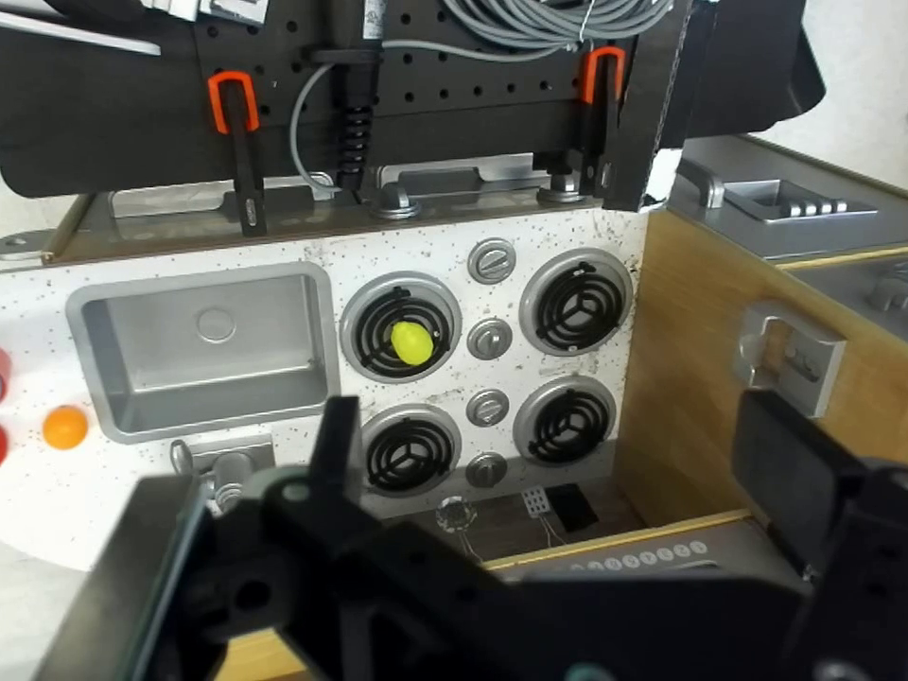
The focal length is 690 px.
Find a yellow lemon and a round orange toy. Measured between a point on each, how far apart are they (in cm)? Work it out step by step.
Yellow lemon: at (410, 337), depth: about 71.8 cm
Round orange toy: at (65, 427), depth: about 68.3 cm
Gap in the image plane: about 34.9 cm
Depth gap = 71.8 - 68.3 = 3.5 cm
Straight-line distance = sqrt(gap in the image plane^2 + depth gap^2) = sqrt(34.9^2 + 3.5^2) = 35.1 cm
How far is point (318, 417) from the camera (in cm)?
78.2
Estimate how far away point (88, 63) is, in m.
0.436
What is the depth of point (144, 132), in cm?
47.1
